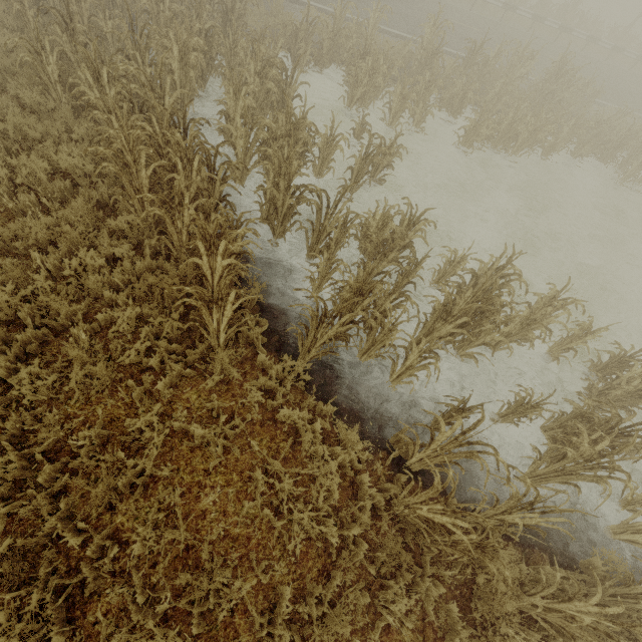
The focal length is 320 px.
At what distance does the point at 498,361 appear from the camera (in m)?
6.82

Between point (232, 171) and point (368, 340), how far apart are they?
15.3ft

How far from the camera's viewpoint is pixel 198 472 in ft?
13.7

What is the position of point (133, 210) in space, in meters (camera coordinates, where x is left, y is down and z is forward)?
(3.02, -1.79, 5.18)

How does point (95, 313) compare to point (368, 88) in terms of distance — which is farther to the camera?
point (368, 88)

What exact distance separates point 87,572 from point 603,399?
8325mm

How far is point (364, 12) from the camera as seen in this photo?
44.6ft

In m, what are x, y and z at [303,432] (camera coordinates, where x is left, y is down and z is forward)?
(0.25, 1.59, 4.57)

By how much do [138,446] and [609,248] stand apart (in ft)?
47.4

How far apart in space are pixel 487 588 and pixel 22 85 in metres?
11.5

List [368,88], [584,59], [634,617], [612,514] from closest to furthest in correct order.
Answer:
[634,617], [612,514], [368,88], [584,59]

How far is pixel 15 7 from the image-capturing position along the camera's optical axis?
6684 mm

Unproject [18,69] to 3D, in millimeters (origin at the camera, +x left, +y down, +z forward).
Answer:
(6194, -5146, 6574)

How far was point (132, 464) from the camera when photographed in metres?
3.66

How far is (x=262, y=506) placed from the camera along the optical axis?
165 inches

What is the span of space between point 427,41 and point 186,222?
11.9 meters

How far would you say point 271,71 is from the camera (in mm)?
7227

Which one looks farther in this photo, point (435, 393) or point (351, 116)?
point (351, 116)

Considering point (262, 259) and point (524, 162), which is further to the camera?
point (524, 162)

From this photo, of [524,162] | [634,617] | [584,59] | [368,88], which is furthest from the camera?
[584,59]

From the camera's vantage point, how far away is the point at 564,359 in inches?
296

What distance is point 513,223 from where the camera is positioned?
1015cm

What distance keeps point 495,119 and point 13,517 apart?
14273 millimetres
